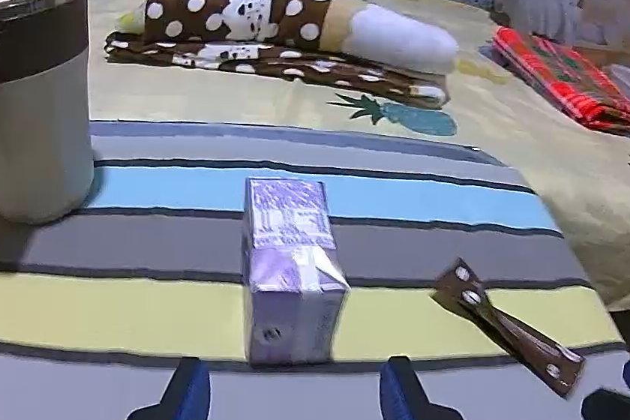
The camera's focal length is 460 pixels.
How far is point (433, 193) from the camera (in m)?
0.31
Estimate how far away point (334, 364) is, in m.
0.20
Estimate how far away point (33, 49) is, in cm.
17.6
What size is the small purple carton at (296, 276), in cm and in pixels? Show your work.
Real size: about 8.0 cm
Edge pixels: (295, 180), (297, 363)
Size in pixels = sqrt((297 - 295)^2 + (363 - 180)^2) = 183 px
